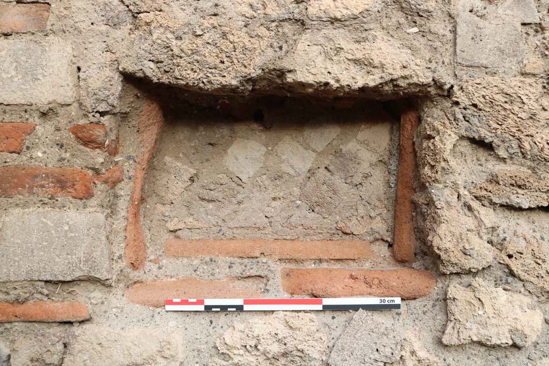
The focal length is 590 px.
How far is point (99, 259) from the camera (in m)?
0.72
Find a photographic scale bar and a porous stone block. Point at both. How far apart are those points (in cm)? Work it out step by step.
Photographic scale bar: pixel (280, 304), depth ≈ 74.5 cm
Porous stone block: pixel (490, 317), depth ≈ 70.1 cm
Offset across the image ≈ 25.0 cm
Depth offset = 74.5 - 70.1 = 4.4 cm
Straight-line distance = √(offset across the image² + depth offset²) = √(25.0² + 4.4²) = 25.4 cm
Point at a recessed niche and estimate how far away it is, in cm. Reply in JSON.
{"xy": [274, 173], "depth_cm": 80.6}
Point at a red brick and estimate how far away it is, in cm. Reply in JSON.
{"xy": [268, 249], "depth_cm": 78.5}
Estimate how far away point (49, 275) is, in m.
0.71
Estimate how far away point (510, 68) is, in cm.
71.1
